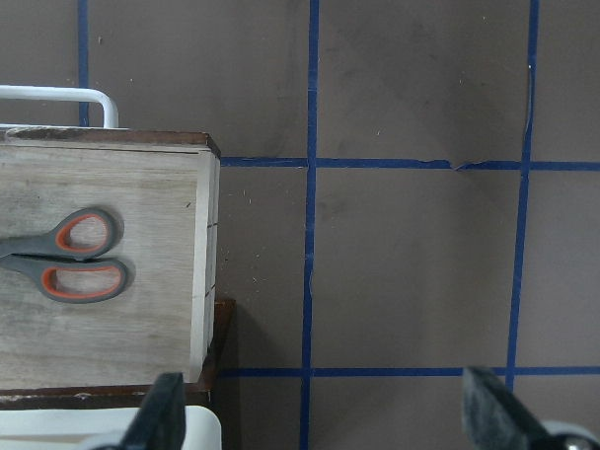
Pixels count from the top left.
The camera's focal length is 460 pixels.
### How far from the tips of my gripper is the white handle seen at column 57, row 94? Don't use digits.
three hundred six millimetres

